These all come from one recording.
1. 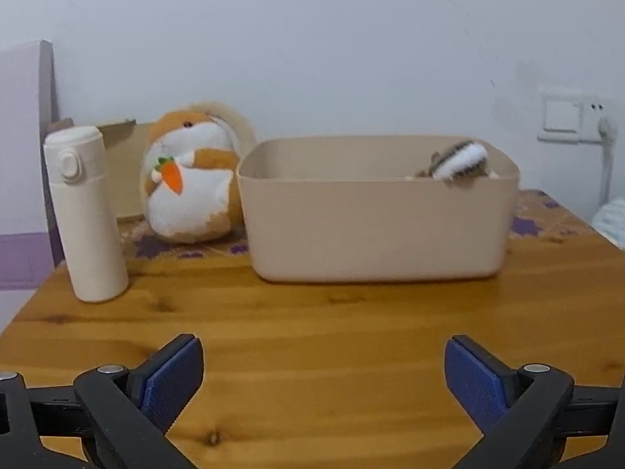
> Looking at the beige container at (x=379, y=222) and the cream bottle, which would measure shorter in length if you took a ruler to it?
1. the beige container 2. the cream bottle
2.
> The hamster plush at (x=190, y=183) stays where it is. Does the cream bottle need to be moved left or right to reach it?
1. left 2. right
2.
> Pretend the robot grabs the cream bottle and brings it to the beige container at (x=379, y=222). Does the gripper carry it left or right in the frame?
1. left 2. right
2.
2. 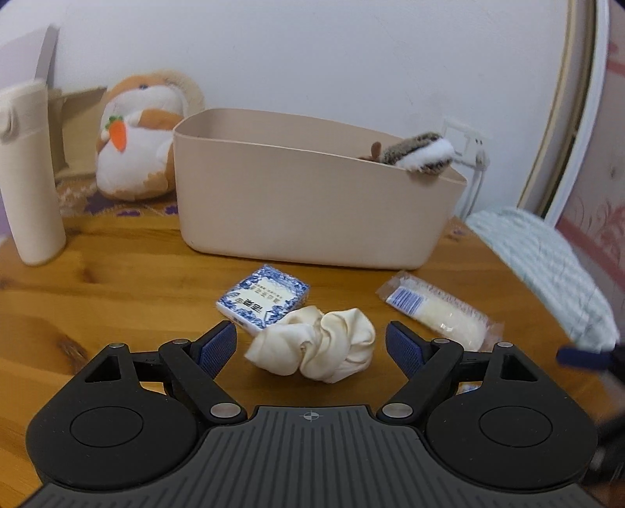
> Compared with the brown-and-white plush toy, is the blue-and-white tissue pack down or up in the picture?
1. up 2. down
2.
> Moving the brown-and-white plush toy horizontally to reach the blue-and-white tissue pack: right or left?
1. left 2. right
2.
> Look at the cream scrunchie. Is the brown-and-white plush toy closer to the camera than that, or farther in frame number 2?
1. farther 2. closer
1.
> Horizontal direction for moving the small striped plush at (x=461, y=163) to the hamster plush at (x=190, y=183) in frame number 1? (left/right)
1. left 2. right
1.
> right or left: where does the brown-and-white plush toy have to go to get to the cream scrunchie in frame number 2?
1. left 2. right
2.
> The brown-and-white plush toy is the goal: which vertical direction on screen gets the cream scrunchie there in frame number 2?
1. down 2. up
2.
